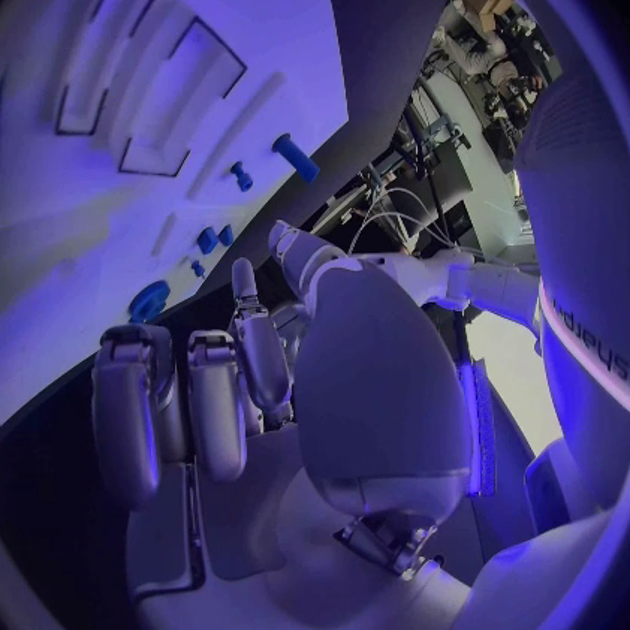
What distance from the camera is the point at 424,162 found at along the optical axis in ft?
2.03

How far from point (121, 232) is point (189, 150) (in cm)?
8.1

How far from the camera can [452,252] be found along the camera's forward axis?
1.365 feet

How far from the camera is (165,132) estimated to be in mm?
63

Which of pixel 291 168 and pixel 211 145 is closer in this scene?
pixel 211 145

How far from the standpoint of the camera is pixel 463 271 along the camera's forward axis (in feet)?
1.29

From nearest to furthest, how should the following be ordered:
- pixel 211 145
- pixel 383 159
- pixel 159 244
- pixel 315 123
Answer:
pixel 211 145
pixel 159 244
pixel 315 123
pixel 383 159

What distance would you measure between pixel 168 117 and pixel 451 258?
1.714ft

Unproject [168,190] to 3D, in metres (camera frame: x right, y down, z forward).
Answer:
(-0.110, -0.076, 0.115)

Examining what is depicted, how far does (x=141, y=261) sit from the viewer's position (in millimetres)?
148

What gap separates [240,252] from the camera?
15.72 inches

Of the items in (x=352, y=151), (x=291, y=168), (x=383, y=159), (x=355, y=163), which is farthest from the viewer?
(x=383, y=159)

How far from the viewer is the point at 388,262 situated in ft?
1.20

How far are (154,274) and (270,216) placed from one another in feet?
0.74

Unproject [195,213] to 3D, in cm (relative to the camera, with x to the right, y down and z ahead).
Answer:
(-11.4, -7.9, 16.1)

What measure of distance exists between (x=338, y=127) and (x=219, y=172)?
0.18m

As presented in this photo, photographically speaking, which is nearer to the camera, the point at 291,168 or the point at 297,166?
the point at 297,166

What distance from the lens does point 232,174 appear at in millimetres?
154

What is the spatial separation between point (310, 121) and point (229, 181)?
9.9 cm

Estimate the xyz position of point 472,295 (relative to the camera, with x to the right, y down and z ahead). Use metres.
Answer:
(0.369, -0.034, 0.393)

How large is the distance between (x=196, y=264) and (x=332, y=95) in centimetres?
22.6

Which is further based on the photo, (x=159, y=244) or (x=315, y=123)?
(x=315, y=123)

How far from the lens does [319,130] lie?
0.20 metres
